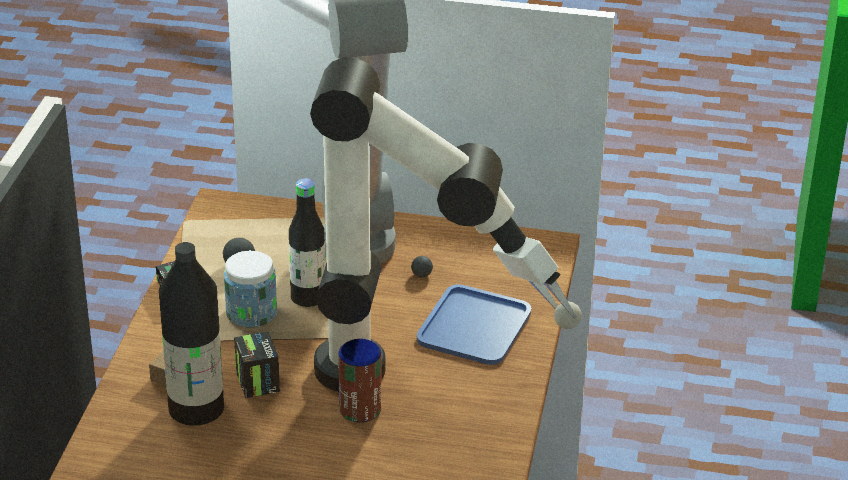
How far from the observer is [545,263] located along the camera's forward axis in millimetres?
2886

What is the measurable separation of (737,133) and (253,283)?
250.5 cm

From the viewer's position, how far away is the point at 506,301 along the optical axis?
325.5cm

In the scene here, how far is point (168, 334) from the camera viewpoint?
2901mm

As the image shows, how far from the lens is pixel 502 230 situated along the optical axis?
2.88 metres

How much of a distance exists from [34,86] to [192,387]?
2728mm

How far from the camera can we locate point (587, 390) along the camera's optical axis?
441.6 cm

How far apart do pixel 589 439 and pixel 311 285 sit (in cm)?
125.7

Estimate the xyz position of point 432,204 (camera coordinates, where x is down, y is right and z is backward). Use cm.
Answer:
(-7.0, 1.7, -378.0)

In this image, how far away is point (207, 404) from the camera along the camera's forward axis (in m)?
2.98

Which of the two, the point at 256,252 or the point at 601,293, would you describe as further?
the point at 601,293

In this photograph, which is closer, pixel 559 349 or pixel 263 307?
pixel 263 307

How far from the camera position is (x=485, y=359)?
312.0 centimetres

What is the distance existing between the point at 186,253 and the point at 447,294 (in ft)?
1.91

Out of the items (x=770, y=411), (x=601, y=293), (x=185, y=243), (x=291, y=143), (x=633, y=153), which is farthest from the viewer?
(x=633, y=153)

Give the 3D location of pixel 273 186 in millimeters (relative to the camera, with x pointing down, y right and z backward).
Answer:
(-107, -301, -3829)

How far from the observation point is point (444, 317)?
126.77 inches
